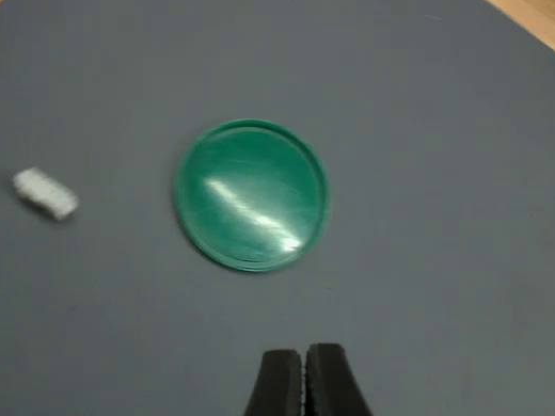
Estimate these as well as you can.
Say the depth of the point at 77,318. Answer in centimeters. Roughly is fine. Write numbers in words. Thirty-four centimetres
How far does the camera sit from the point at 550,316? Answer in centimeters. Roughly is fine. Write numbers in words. Thirty-nine centimetres
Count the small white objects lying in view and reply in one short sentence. There is one small white object.
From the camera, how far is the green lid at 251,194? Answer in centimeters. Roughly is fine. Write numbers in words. Thirty-seven centimetres
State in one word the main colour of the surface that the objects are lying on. Grey
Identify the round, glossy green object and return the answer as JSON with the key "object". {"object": "lid"}
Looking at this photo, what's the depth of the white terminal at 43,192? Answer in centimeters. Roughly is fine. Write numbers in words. Thirty-four centimetres
